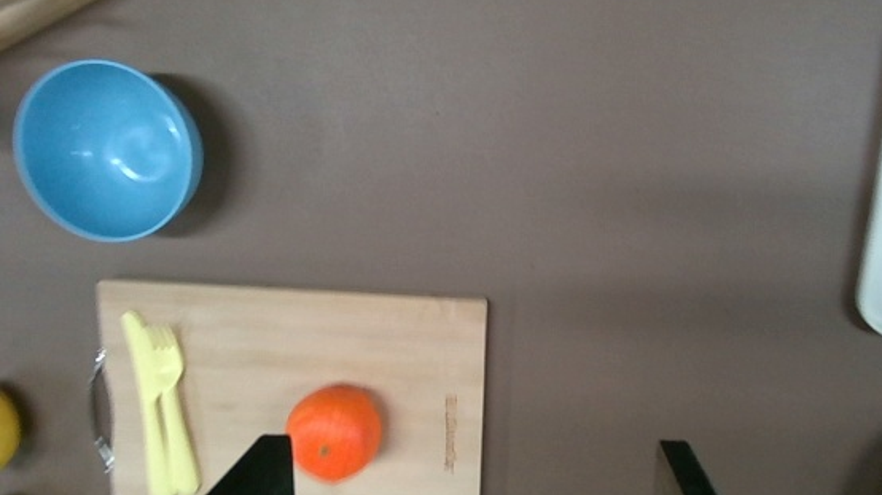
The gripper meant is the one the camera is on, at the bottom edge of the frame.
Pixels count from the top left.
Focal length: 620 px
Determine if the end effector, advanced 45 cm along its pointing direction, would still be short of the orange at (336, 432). No
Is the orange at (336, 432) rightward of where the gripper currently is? No
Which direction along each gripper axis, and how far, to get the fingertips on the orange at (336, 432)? 12.7 cm to the left, 11.2 cm down, 30.1 cm forward
